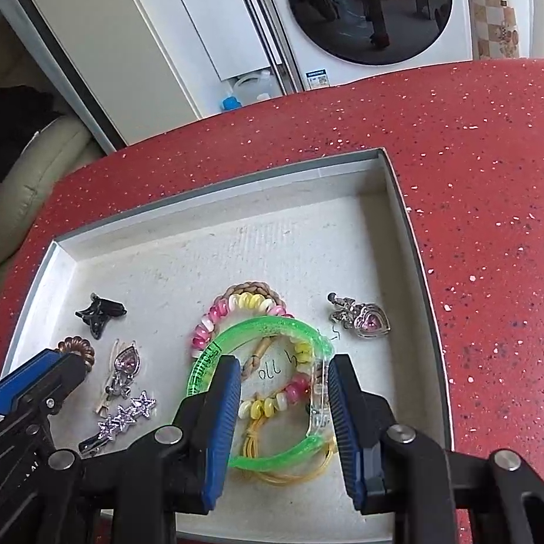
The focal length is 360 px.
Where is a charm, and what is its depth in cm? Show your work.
Position in the image: (368, 321)
Endpoints: (334, 311), (389, 326)
Span in the image = √((389 − 334)² + (326 − 311)²) = 57 px
Physical span ≈ 3.0 cm
Distance = focal length × physical span / span in the image = 360 × 3.0 / 57 = 18.9 cm
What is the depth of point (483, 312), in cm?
16.9
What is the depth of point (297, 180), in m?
0.234
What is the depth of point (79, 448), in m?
0.181
